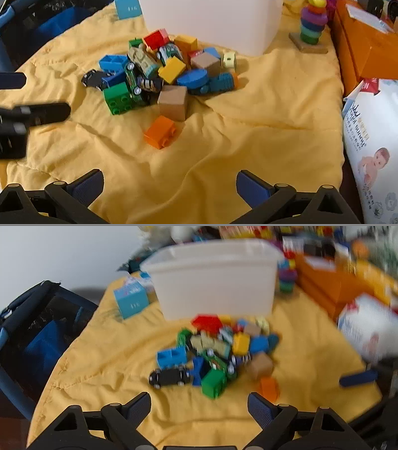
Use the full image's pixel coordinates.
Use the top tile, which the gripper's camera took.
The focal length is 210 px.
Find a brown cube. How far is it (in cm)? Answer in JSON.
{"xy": [173, 101], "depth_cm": 22.9}
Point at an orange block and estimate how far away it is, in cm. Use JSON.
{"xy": [159, 132], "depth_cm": 22.2}
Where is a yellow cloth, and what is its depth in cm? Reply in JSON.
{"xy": [257, 130], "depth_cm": 21.2}
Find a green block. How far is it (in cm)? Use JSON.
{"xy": [119, 98], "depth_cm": 25.3}
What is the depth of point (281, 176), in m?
0.174
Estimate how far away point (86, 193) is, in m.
0.097
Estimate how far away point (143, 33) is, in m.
0.396
